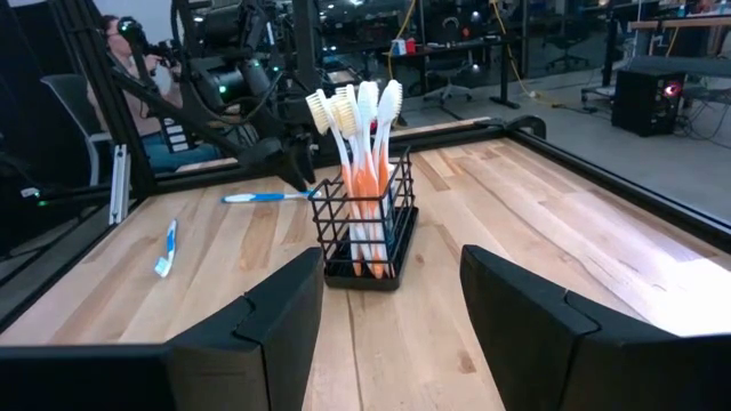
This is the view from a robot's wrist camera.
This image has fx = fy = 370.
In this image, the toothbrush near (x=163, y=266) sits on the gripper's left.
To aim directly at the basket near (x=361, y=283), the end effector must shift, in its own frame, down.
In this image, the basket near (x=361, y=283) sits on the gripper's left.
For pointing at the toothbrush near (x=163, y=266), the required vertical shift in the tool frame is down.
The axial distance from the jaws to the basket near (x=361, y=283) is 217 millimetres.
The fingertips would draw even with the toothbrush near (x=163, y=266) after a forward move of 289 millimetres.
